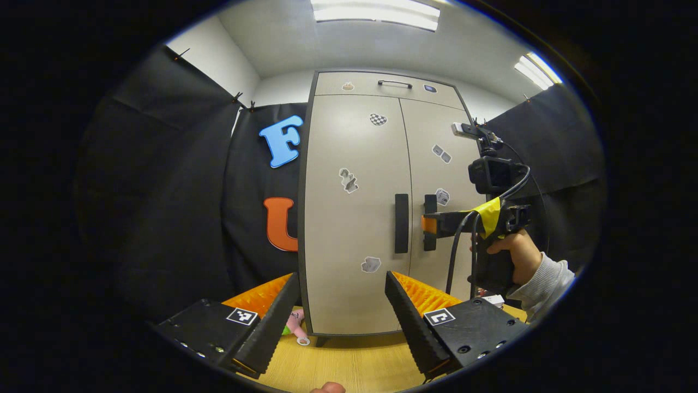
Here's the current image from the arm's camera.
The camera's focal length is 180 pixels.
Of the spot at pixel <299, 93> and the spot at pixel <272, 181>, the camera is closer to the spot at pixel <272, 181>.
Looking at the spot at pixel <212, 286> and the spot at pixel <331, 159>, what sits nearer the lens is the spot at pixel <331, 159>.
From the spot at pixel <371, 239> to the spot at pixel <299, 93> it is 1.61 m.
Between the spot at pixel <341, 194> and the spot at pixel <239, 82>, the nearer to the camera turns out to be the spot at pixel <341, 194>.
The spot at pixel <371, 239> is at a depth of 0.36 m.
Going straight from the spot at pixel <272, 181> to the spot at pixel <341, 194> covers 0.54 m.
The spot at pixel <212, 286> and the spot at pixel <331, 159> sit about 0.77 m from each other.
